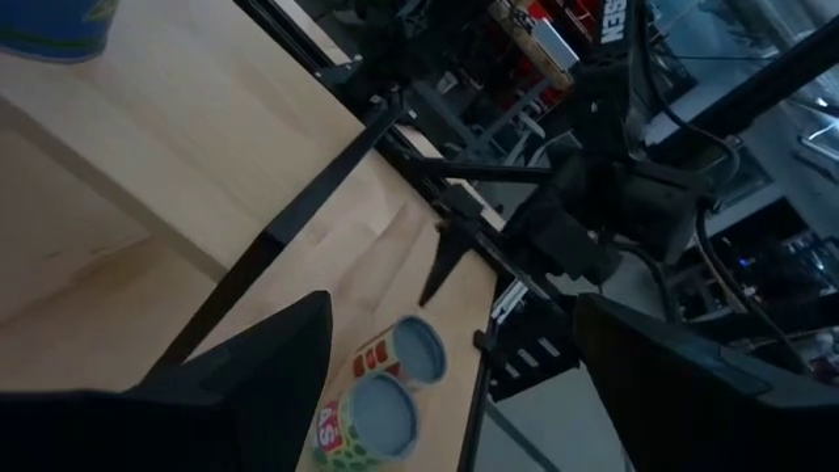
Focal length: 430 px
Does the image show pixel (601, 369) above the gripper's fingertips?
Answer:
no
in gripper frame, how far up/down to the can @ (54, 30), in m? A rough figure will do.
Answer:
up 0.08
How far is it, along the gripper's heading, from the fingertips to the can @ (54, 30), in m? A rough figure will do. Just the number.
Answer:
0.09
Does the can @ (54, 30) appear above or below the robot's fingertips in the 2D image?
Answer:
above
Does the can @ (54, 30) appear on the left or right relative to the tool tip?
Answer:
left
